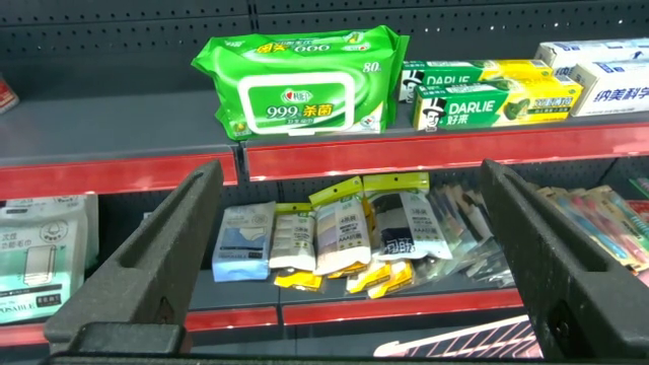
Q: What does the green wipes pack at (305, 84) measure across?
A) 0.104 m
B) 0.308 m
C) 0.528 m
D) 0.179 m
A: A
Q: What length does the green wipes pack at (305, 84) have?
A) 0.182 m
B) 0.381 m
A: A
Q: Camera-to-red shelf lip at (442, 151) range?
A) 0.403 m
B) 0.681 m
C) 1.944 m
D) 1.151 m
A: A
